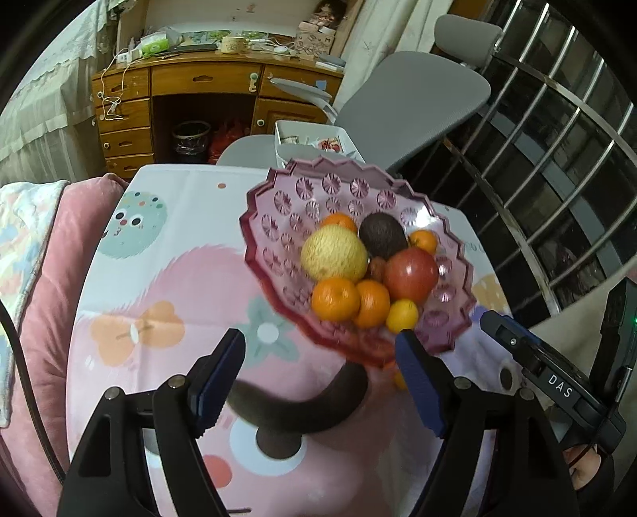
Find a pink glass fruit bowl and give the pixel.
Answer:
[319, 199]

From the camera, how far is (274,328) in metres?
0.234

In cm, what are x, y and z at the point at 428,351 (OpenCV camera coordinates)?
(9.6, 7.1, 18.8)

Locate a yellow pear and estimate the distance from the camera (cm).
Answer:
[333, 251], 21.6 cm

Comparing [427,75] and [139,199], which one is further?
[427,75]

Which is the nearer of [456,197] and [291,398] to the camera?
[291,398]

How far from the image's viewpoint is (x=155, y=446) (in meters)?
0.137

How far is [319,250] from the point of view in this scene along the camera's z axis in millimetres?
219

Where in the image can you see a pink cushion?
(48,278)

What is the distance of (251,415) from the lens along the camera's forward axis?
0.181 metres

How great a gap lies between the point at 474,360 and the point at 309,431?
24.4 centimetres

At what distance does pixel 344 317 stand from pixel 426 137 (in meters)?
0.455

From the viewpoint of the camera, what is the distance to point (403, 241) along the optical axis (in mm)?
281

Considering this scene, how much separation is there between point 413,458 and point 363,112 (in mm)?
823

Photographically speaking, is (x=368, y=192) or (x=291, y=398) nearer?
(x=291, y=398)

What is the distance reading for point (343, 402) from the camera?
0.208 meters

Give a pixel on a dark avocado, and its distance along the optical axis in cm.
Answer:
[382,235], 27.6 cm

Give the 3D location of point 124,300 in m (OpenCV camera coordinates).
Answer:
(-0.201, 0.032, 0.197)

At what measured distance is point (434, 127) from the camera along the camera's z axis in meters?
0.420

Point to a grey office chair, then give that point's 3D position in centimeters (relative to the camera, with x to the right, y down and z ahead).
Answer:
(410,100), at (23.9, -43.7, 48.5)

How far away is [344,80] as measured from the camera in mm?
718

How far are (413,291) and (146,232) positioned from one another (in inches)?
12.27

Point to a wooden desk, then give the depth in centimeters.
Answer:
(207, 92), 74.2 centimeters
